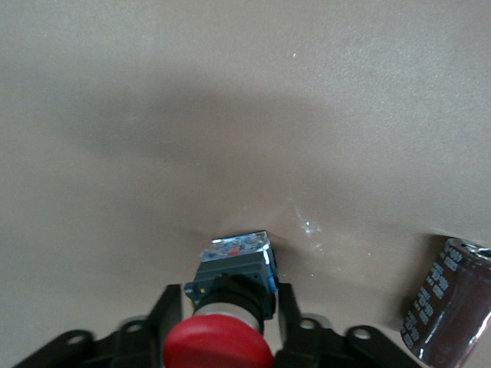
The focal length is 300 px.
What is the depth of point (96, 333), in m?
0.203
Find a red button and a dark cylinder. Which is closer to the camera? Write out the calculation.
Red button: at (222, 345), depth ≈ 10.1 cm
Dark cylinder: at (449, 299), depth ≈ 14.6 cm
Depths: 10.1 < 14.6
Closer: red button
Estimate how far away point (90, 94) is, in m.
0.155
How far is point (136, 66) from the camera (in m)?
0.148
